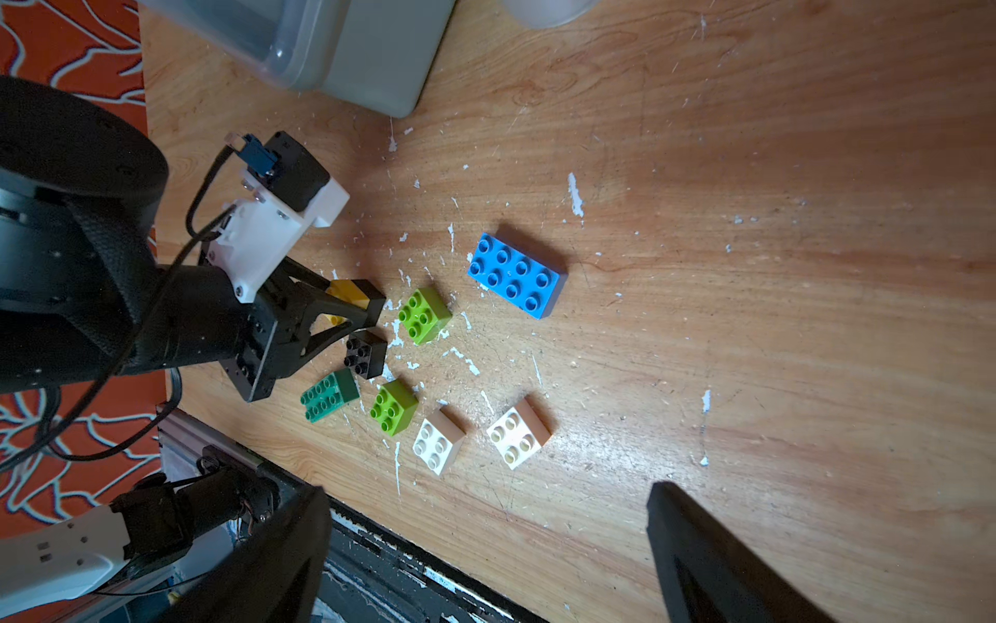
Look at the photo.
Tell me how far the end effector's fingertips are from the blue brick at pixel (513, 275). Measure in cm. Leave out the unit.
15.8
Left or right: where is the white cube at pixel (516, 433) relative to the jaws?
right
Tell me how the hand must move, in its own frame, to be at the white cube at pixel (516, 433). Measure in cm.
right by 1.9, down by 9.7, forward by 11.9
